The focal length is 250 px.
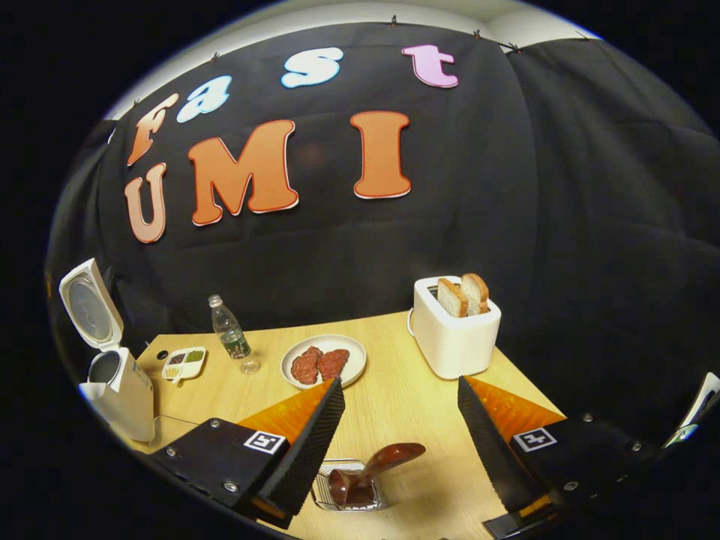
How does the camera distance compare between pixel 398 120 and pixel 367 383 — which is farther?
pixel 398 120

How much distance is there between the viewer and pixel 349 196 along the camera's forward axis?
25.45 inches

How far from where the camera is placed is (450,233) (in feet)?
2.298

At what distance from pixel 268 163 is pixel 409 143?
0.404 metres

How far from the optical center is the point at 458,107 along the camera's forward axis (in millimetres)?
550

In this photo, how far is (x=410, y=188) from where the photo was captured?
645mm

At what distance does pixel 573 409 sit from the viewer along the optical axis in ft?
1.615

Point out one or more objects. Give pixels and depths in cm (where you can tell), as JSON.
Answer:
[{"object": "dark wooden spoon", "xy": [374, 464]}, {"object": "wire chopstick holder", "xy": [325, 487]}, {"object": "cooker", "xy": [118, 386]}, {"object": "wooden table", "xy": [404, 405], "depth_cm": 36.7}, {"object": "clear bottle", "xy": [232, 337]}]

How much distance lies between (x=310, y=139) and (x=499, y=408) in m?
0.731

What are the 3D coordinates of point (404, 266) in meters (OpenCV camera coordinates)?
(0.136, -0.012, 0.728)

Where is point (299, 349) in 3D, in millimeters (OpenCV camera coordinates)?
(-160, 226, 574)

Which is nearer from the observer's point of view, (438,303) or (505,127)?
(438,303)

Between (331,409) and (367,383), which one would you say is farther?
(367,383)

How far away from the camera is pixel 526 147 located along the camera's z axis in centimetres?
59.9

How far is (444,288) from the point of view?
43.3 centimetres

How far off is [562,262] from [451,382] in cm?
63.4

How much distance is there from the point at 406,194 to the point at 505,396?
2.114 feet

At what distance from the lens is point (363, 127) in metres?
0.570
